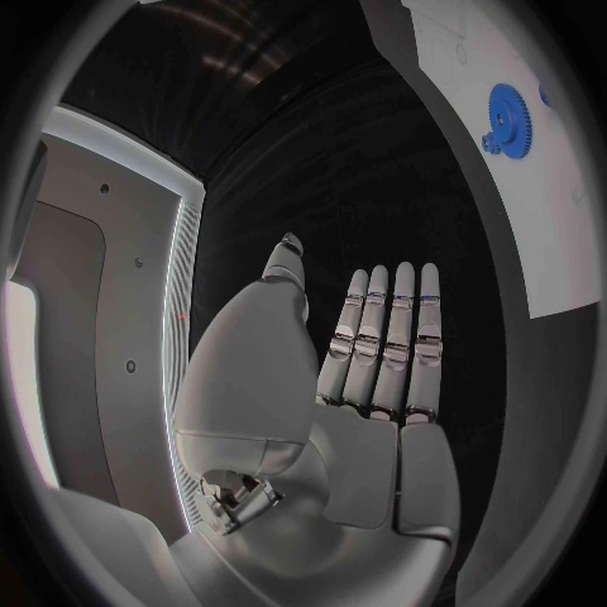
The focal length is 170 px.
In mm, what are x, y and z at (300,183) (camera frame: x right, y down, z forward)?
(-28, -417, 681)

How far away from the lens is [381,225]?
1.576ft

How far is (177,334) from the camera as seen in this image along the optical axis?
105.5 centimetres

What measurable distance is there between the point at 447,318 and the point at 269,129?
1.250m

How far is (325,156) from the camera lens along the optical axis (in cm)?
62.7

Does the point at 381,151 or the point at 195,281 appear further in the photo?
the point at 195,281

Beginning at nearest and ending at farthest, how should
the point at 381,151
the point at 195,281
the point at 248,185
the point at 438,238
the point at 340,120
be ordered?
the point at 438,238 < the point at 381,151 < the point at 340,120 < the point at 248,185 < the point at 195,281

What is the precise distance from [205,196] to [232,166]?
428mm

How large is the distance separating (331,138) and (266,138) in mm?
545

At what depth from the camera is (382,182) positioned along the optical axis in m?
0.487

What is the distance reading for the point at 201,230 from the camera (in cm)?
124.3

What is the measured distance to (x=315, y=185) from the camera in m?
0.636

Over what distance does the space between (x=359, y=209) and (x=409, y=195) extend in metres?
0.164

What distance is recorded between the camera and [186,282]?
1.159 meters

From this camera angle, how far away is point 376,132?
1.681ft

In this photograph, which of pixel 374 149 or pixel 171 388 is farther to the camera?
pixel 171 388

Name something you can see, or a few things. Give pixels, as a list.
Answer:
- blue gear [510,120]

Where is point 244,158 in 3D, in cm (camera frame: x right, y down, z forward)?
(-43.9, -82.8, 101.7)
